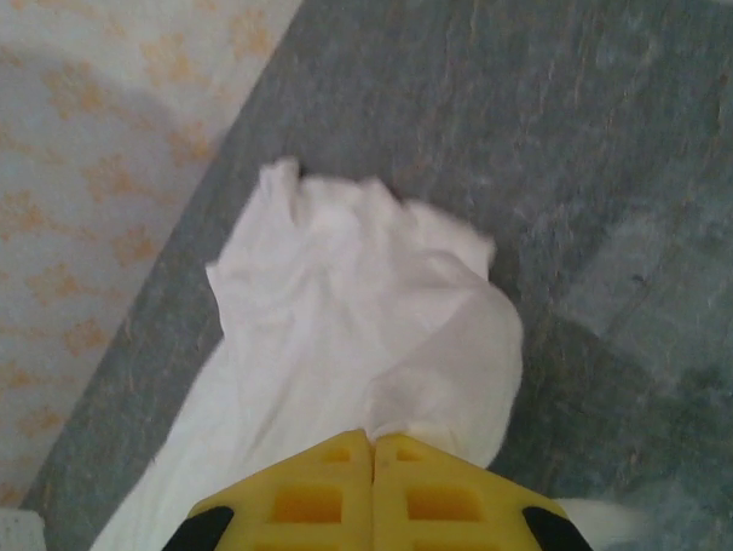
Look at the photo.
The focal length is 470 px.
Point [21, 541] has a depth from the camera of 59.9 centimetres.
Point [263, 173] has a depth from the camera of 49.5 centimetres.
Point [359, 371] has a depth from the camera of 37.6 centimetres.
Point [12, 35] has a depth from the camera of 40.9 centimetres.
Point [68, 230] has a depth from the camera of 52.5 centimetres.
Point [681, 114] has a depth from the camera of 28.9 centimetres.
